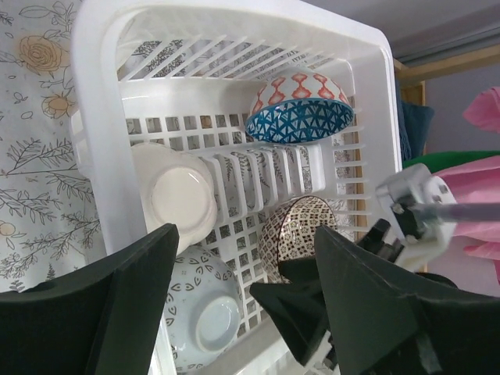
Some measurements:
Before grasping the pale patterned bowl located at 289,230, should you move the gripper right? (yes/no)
yes
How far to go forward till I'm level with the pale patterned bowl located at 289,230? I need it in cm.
~8.9 cm
